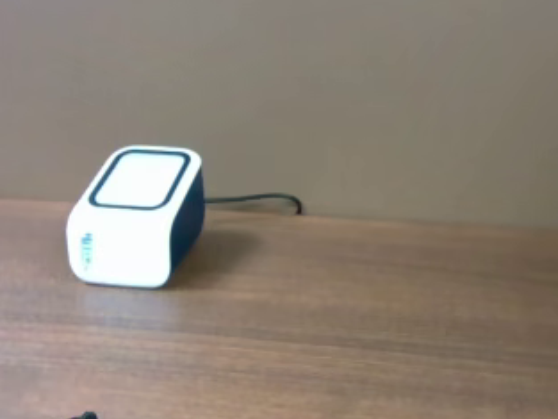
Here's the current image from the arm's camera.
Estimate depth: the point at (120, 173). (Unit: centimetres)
55.3 centimetres, roughly.
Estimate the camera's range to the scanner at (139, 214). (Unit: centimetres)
50.7 centimetres from the camera.
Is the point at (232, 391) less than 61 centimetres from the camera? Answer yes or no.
yes
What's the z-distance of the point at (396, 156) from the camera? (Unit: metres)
Looks like 0.607 metres.
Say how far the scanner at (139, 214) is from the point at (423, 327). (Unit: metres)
roughly 0.251 metres
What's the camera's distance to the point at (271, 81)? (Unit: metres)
Maybe 0.606 metres.
